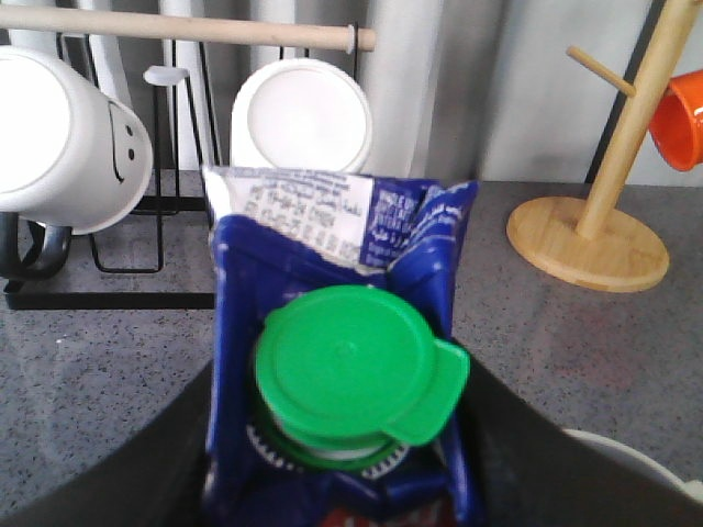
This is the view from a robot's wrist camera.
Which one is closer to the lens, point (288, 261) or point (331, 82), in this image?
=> Point (288, 261).
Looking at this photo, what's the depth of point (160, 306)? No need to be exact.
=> 369 mm.
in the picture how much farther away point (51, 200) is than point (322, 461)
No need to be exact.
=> 192 mm.
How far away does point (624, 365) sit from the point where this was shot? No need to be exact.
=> 353 mm.
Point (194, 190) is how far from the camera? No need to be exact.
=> 487 mm.
